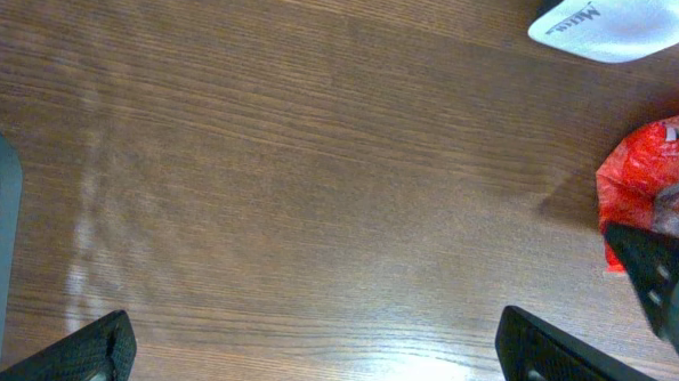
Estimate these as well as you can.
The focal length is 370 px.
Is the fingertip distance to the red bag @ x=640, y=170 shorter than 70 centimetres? Yep.
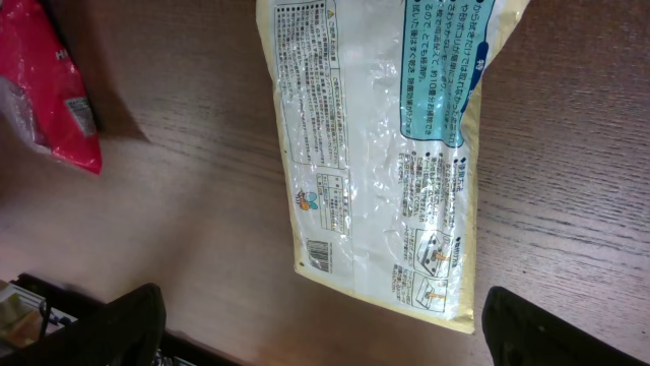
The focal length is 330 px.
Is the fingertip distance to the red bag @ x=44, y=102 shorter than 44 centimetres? Yep.
